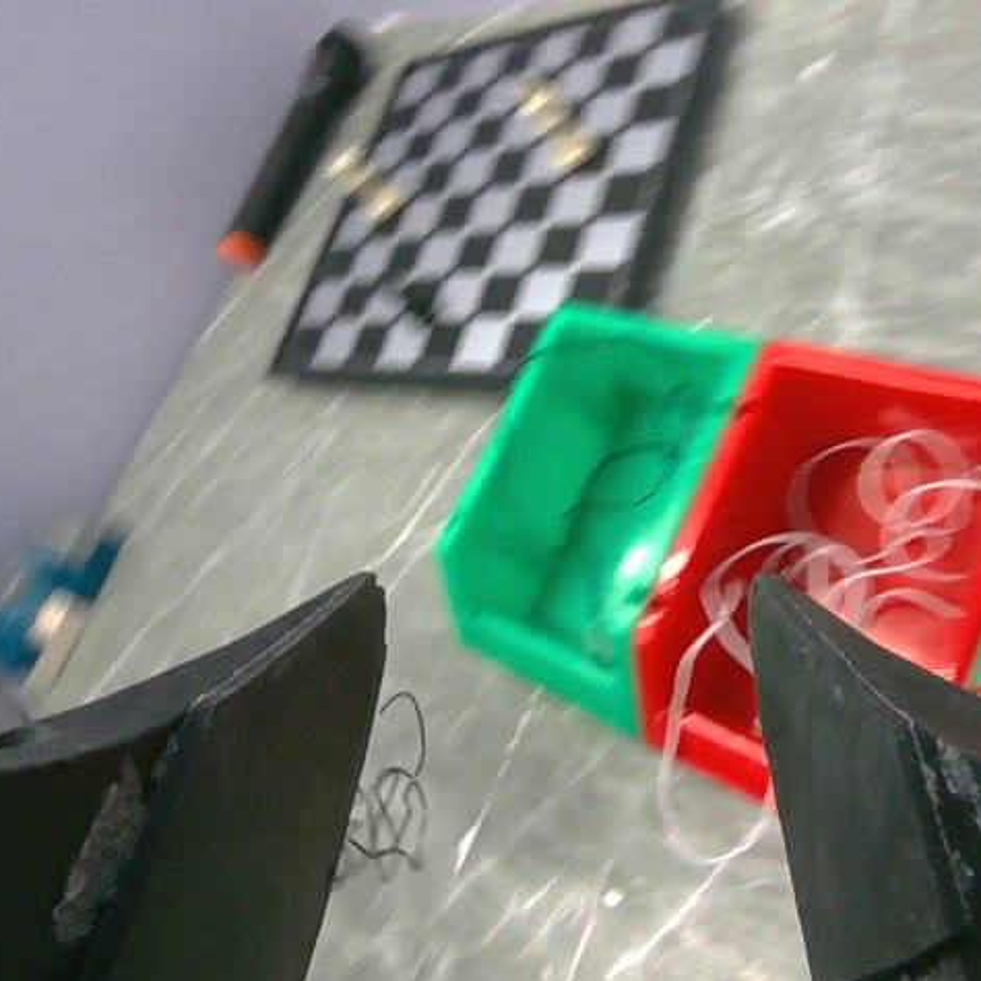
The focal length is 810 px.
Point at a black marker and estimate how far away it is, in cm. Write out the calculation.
Position in the image: (339, 73)
Endpoints: (240, 264), (352, 39)
Apparent size = √((352 − 240)² + (264 − 39)²) = 251 px
Actual size ≈ 23.6 cm
Depth = focal length × actual size ÷ apparent size = 810 × 23.6 ÷ 251 = 76.2 cm
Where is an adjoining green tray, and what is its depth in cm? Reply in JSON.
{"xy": [587, 476], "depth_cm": 45.6}
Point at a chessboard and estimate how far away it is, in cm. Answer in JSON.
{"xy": [436, 283], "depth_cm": 56.8}
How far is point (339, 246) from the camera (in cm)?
64.7
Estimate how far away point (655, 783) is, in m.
0.38
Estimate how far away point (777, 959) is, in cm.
32.8
